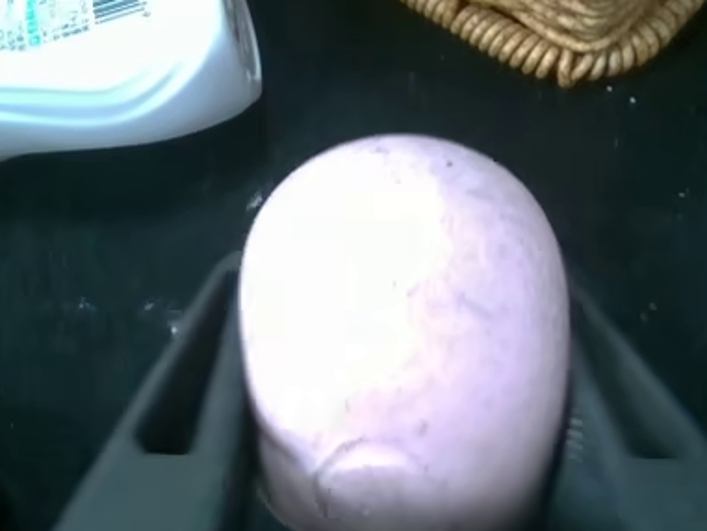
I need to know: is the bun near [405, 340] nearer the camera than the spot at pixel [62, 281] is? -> Yes
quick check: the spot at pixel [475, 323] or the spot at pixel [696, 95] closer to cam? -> The spot at pixel [475, 323]
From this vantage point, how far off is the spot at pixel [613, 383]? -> About 8.8 centimetres
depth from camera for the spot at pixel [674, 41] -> About 14.3 centimetres
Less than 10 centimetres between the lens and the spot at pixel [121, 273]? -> No
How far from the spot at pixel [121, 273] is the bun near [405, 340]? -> About 9.9 centimetres
